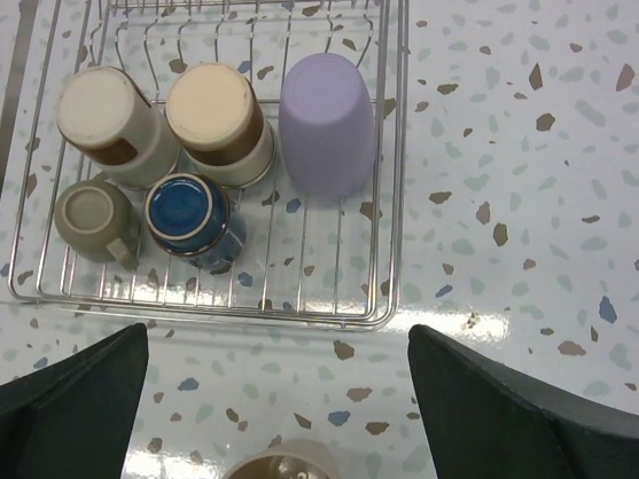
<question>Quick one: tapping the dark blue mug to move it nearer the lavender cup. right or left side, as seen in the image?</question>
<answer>left</answer>
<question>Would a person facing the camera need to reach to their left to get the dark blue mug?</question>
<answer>no</answer>
